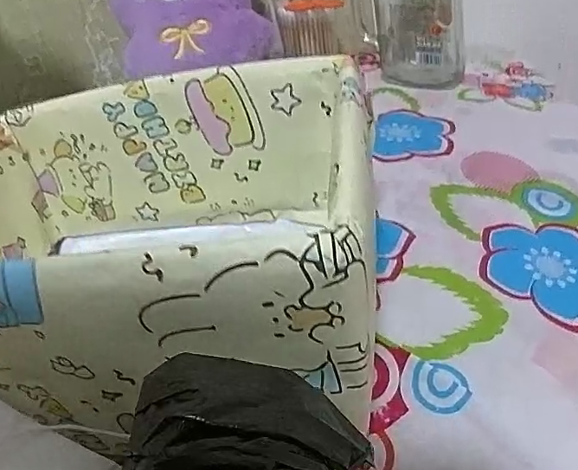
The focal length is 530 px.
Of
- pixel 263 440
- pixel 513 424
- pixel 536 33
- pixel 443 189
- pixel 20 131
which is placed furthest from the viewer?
pixel 536 33

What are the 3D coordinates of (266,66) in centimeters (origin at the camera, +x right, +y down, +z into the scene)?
(-0.9, -7.9, 24.1)

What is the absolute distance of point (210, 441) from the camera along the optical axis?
3.56 inches

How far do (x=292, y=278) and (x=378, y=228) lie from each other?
0.175 metres

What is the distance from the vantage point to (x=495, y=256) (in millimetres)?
260

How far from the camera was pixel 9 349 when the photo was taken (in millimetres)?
143

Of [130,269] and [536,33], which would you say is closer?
[130,269]

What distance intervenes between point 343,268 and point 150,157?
17.5cm

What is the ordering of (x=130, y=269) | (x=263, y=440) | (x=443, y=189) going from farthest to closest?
(x=443, y=189) → (x=130, y=269) → (x=263, y=440)

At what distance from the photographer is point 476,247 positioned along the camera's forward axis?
0.266 metres

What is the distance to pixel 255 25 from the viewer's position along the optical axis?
46.3 cm

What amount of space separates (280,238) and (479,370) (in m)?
0.125

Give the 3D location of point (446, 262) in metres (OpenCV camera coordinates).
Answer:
(0.079, 0.011, 0.259)

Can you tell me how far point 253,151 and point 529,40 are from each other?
47.0 cm

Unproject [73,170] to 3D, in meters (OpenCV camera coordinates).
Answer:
(-0.114, -0.039, 0.273)

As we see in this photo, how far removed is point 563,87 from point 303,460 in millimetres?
645

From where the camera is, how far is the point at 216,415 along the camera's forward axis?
9.3cm

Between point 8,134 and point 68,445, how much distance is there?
205mm

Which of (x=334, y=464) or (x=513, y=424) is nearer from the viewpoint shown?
(x=334, y=464)

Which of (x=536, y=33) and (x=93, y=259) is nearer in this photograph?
(x=93, y=259)

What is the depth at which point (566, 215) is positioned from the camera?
285 millimetres

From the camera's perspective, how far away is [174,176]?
10.64 inches

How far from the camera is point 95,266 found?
12.4 cm
